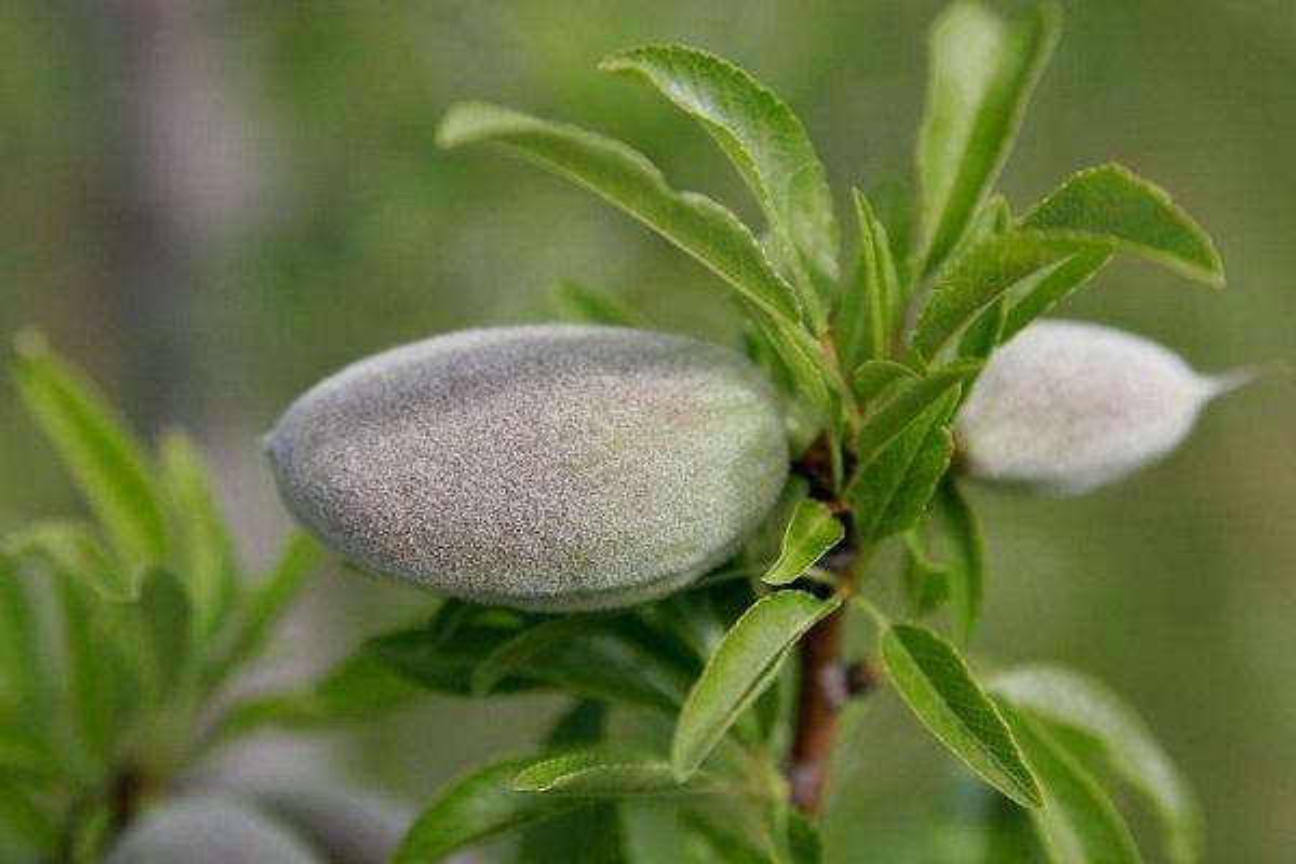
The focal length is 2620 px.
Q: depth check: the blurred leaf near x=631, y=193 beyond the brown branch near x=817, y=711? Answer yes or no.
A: No
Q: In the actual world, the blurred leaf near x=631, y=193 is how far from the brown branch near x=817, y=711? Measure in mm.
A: Straight line: 52 mm.
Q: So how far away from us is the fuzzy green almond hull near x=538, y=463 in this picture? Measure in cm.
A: Its depth is about 17.4 cm.
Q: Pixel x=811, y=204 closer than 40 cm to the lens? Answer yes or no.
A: Yes
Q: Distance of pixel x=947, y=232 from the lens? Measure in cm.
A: 19.3 cm, roughly.
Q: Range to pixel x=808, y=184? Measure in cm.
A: Around 18.3 cm.
